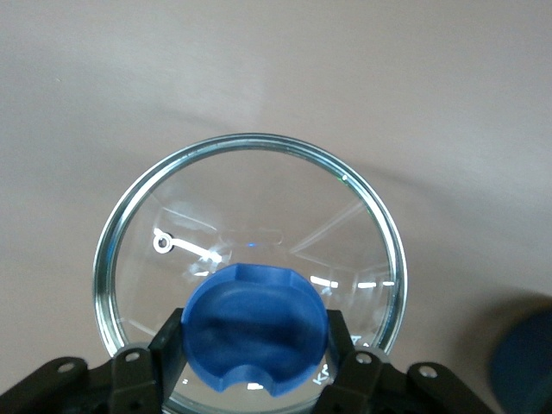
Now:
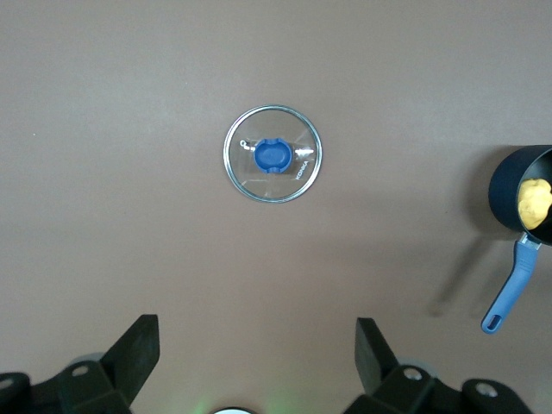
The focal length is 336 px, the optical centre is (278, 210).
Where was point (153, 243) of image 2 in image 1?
out of view
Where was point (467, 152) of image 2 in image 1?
[468, 286]
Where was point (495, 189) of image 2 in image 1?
[495, 355]
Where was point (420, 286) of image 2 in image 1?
out of view
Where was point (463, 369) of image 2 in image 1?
out of view
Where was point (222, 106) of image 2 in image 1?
[106, 127]
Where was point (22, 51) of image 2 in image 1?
out of view
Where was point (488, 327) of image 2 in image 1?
out of view
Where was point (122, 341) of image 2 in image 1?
on the gripper
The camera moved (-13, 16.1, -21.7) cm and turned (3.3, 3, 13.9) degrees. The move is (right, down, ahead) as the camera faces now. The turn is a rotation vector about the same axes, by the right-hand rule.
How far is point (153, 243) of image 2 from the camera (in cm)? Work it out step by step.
In image 1: out of view, so can't triangulate
Estimated depth ~ 63.0 cm
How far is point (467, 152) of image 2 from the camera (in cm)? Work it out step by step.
In image 1: (468, 286)
Lens distortion: small
With the camera's turn undone = (468, 286) rotated by (-3.3, -3, -13.9) degrees = (462, 259)
Disparity in y = 259 - 152 = 107 px
Pixels from centre = 259 - 210 = 49 px
Depth = (focal length * move down - pixels from centre * move ahead) / disparity = (336 * 16.1 - 49 * (-21.7)) / 107 = (5409.6 - (-1063.3)) / 107 = 6472.9 / 107 = 60.5 cm
